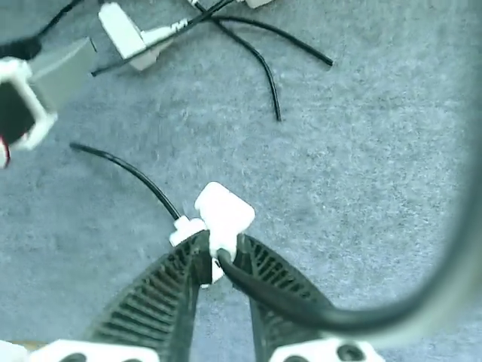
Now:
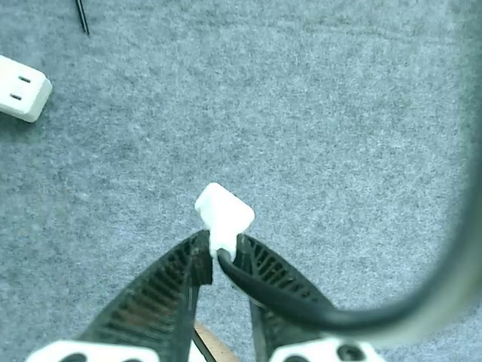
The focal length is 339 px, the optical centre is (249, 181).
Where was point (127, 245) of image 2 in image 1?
hidden
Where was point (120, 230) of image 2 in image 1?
hidden
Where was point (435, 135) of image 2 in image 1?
out of view
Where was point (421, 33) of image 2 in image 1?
out of view
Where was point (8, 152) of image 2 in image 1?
hidden
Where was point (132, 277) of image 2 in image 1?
hidden
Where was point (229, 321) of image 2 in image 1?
out of view
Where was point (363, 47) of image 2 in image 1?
out of view
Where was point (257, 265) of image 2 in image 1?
on the gripper
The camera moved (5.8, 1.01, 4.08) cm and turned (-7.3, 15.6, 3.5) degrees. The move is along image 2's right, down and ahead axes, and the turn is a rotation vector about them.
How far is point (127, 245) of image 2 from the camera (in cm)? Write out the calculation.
Match in image 1: hidden, so can't triangulate
Estimated depth ≈ 23.8 cm
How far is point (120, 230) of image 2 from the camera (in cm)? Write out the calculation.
Match in image 1: hidden, so can't triangulate
Estimated depth ≈ 23.7 cm
